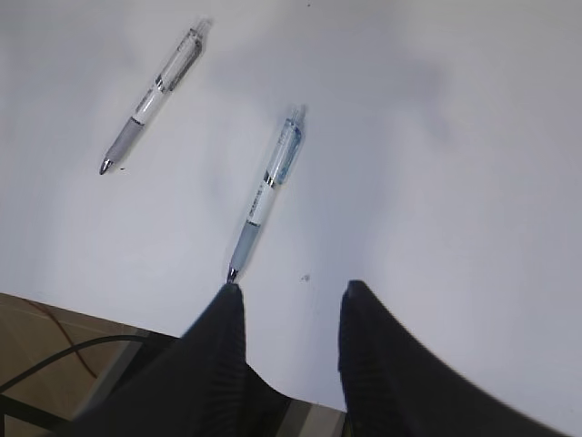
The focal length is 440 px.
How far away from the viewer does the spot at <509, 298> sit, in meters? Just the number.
0.316
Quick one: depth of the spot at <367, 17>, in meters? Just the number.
0.324
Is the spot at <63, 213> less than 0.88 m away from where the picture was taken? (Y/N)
Y
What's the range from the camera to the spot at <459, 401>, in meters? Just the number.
0.068
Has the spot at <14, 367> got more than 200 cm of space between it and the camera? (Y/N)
N
